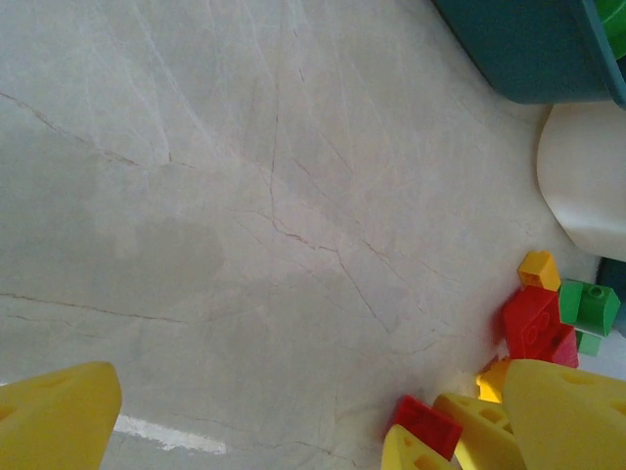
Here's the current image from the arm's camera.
### What forward advance puts the fingertips level with the held red lego at [428, 423]? A rough figure will do.
The gripper's remaining advance to be level with the held red lego at [428, 423] is 67 mm.

### To point the jaws dead-on at the held red lego at [428, 423], how much should they move horizontally and vertically in the tool frame? A rough figure will do.
In the plane perpendicular to the gripper's axis, the tool must move to align with the held red lego at [428, 423] by 62 mm right and 101 mm down.

